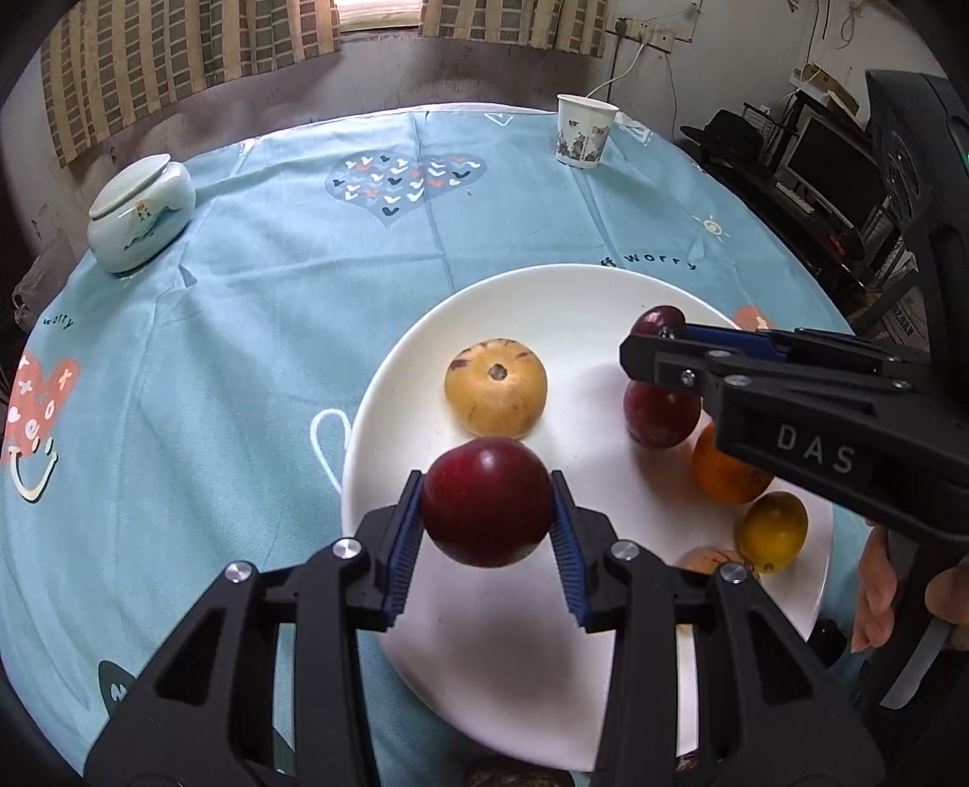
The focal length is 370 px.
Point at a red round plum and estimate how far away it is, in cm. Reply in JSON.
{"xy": [486, 493], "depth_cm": 9.4}
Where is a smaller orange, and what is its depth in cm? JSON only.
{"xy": [725, 479], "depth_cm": 14.0}
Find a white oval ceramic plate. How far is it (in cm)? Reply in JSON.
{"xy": [489, 646], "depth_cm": 12.0}
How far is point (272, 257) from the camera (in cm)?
24.4
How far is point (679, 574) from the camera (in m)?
0.07
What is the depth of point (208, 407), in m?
0.17
